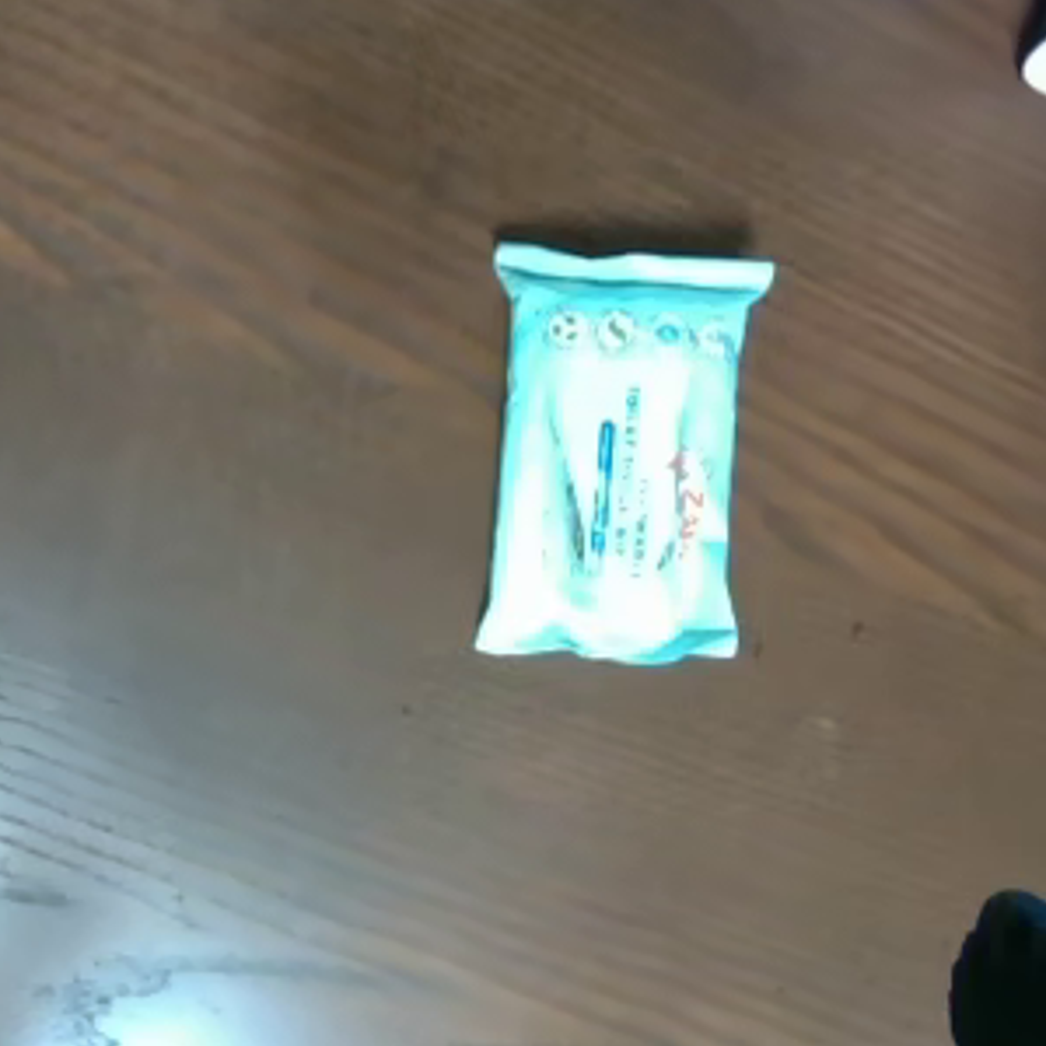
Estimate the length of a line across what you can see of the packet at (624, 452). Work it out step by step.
Actual size ~ 12.8 cm
Opposite edges: (611, 658), (637, 257)
Apparent size = sqrt((637 - 611)**2 + (658 - 257)**2) = 402 px
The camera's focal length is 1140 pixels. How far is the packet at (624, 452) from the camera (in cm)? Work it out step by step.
Depth = focal length * actual size / apparent size = 1140 * 12.8 / 402 = 36.3 cm
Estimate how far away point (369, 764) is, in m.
0.377
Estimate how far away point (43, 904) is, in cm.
36.1
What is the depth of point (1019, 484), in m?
0.415
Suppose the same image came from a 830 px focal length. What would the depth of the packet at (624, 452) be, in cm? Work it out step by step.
Depth = focal length * actual size / apparent size = 830 * 12.8 / 402 = 26.4 cm
